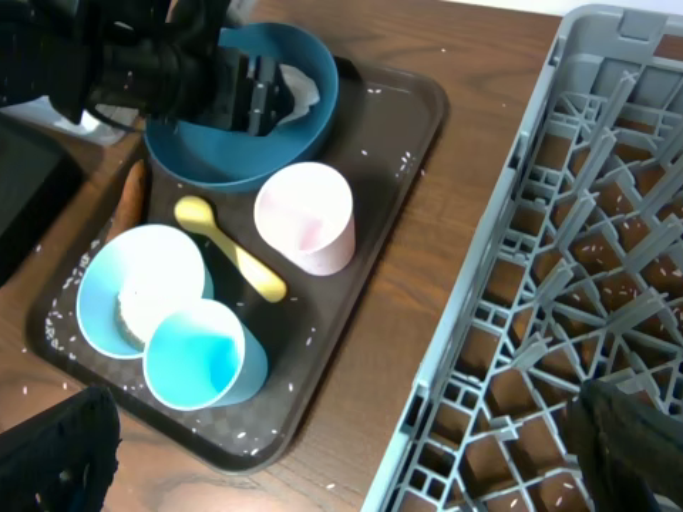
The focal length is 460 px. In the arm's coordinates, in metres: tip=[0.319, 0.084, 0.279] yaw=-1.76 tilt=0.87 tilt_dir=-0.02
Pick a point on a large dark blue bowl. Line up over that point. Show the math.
Large dark blue bowl: at (224, 161)
Going straight down, the gripper lands at: (400, 449)
Offset right in the picture ≈ -0.175 m
Offset up in the picture ≈ 0.282 m
Picture right, in the arm's axes = (cos(yaw), sin(yaw)) = (cos(-1.76), sin(-1.76)) = (-0.188, -0.982)
Picture up, in the arm's axes = (-sin(yaw), cos(yaw)) = (0.982, -0.188)
Move = offset right × picture right + offset up × picture up = -0.175 × (-0.188, -0.982) + 0.282 × (0.982, -0.188) = (0.310, 0.119) m
Goal = tip + move = (0.319, 0.084) + (0.310, 0.119) = (0.629, 0.203) m
Length of the move = √(0.310² + 0.119²) = 0.332 m
Lined up already (within 0.02 m)? 0.332 ≥ 0.02, so no
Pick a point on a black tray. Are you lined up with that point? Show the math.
Black tray: at (236, 435)
Going straight down, the gripper lands at: (400, 449)
Offset right in the picture ≈ -0.140 m
Offset up in the picture ≈ 0.013 m
Picture right, in the arm's axes = (cos(yaw), sin(yaw)) = (cos(-1.76), sin(-1.76)) = (-0.188, -0.982)
Picture up, in the arm's axes = (-sin(yaw), cos(yaw)) = (0.982, -0.188)
Move = offset right × picture right + offset up × picture up = -0.140 × (-0.188, -0.982) + 0.013 × (0.982, -0.188) = (0.039, 0.135) m
Goal = tip + move = (0.319, 0.084) + (0.039, 0.135) = (0.358, 0.219) m
Length of the move = √(0.039² + 0.135²) = 0.141 m
Lined up (within 0.02 m)? 0.141 ≥ 0.02, so no
